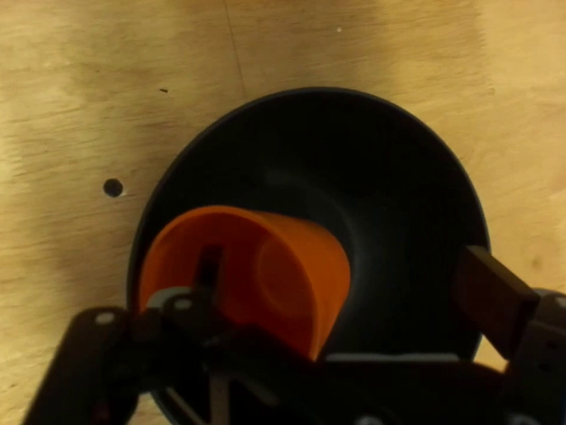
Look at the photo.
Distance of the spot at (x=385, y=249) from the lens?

0.26 m

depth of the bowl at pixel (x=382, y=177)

0.24 m

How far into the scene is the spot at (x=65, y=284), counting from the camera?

0.22 m

